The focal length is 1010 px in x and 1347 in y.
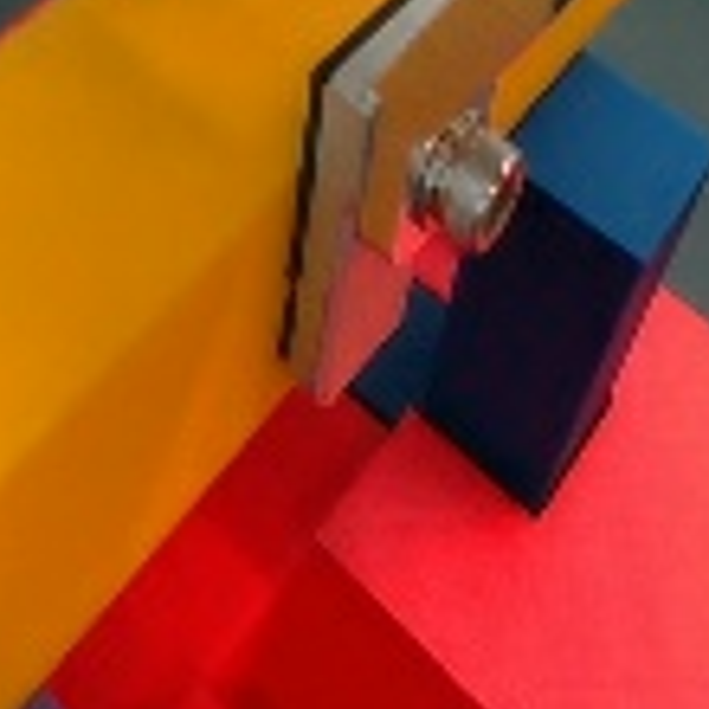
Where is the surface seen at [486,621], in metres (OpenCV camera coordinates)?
(0.025, 0.039, 0.203)

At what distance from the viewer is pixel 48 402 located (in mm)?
96

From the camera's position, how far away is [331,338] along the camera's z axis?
0.127 m

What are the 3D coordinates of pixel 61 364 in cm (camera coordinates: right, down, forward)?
(-2.9, 0.1, 9.8)

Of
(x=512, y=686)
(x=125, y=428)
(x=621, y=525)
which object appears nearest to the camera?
(x=125, y=428)

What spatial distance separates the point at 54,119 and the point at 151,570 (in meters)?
0.107

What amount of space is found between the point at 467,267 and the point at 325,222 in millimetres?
87

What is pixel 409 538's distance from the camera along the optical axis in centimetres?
20.9

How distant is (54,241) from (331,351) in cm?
3.8

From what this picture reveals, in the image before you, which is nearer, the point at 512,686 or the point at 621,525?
the point at 512,686

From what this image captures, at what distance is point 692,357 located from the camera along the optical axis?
0.246m

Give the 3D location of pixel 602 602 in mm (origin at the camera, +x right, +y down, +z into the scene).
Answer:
(48, 37, 210)

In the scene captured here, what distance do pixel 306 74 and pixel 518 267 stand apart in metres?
0.076

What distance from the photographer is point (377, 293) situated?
0.132 meters

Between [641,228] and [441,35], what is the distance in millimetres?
80

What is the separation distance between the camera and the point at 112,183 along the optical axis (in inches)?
4.37

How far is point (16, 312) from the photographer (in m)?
0.100

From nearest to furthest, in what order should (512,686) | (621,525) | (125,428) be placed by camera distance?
(125,428) < (512,686) < (621,525)

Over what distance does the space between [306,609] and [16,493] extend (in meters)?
0.128

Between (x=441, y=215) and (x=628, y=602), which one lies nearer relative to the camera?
(x=441, y=215)

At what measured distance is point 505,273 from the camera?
19.5cm

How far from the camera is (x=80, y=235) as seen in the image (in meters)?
0.107
